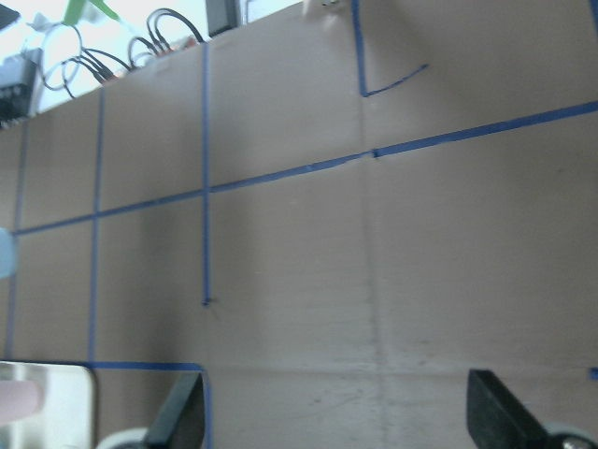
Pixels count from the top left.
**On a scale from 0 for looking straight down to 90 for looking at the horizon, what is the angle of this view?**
31 degrees.

